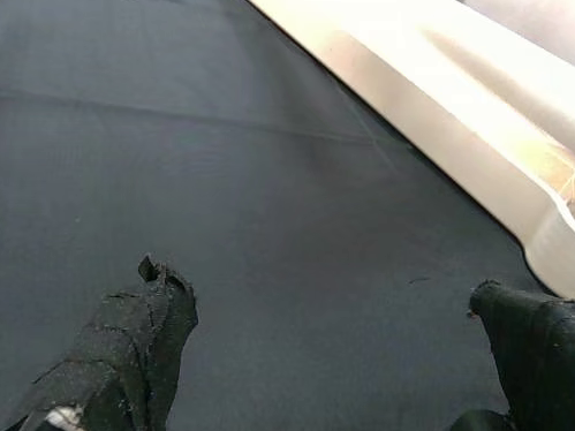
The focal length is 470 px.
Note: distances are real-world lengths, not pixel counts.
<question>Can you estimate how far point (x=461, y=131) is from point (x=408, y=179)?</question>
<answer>About 4.6 centimetres apart.</answer>
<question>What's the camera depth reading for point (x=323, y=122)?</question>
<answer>31.8 centimetres from the camera.</answer>
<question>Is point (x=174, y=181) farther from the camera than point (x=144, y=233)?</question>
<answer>Yes</answer>
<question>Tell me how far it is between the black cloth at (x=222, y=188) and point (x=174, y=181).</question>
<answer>Best guess: 2.3 centimetres.</answer>
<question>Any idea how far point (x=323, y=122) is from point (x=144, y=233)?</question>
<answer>Best guess: 16.5 centimetres.</answer>
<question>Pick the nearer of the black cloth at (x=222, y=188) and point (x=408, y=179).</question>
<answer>the black cloth at (x=222, y=188)</answer>
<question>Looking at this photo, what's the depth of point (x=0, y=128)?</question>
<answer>Maybe 21.6 centimetres.</answer>
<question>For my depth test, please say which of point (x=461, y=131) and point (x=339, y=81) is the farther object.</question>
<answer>Farther: point (x=339, y=81)</answer>
